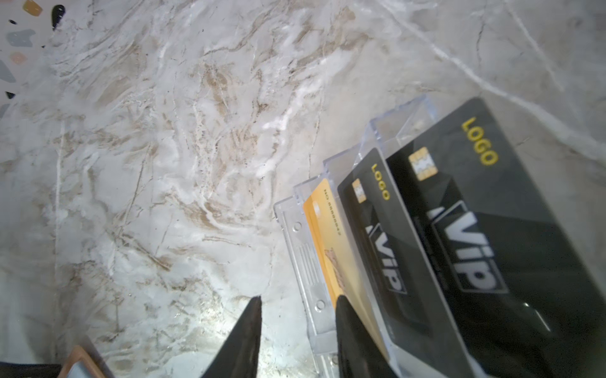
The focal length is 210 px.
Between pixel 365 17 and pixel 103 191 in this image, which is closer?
pixel 365 17

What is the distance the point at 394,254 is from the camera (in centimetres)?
9.2

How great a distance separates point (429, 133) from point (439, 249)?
4.4 centimetres

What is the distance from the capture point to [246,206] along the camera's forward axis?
0.672ft

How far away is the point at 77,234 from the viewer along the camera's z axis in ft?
0.853

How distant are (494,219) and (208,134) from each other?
240mm

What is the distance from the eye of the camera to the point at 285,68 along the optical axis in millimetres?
221

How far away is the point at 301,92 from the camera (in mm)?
211

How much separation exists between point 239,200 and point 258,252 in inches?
2.01

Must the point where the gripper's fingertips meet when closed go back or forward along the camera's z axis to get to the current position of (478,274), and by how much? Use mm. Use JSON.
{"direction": "back", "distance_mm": 21}

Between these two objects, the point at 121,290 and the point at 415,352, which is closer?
the point at 415,352

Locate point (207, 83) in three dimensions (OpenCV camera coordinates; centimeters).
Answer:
(-10.6, -11.3, 24.7)

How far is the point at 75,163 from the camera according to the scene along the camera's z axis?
284 mm

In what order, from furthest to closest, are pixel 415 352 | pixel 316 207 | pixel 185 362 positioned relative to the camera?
1. pixel 185 362
2. pixel 316 207
3. pixel 415 352

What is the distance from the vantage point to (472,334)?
8.0 centimetres

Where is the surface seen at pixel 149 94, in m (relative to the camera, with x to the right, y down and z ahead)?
(-0.190, -0.111, 0.270)

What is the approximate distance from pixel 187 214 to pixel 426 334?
8.60 inches

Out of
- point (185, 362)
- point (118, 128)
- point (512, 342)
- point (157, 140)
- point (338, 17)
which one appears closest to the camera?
point (512, 342)

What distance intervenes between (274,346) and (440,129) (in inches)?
7.37

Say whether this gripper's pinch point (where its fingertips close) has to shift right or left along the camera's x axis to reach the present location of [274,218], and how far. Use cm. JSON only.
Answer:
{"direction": "left", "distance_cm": 2.3}

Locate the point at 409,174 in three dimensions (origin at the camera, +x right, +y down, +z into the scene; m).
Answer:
(0.048, -0.006, 0.092)

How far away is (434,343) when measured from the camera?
0.082m

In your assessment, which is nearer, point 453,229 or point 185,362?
point 453,229

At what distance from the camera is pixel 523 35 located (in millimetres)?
167

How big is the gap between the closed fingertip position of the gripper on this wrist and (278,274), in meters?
0.094

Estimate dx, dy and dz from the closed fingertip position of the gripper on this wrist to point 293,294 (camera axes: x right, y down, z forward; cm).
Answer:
(-0.5, 3.4, 8.3)

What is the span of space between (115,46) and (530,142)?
1.598 feet
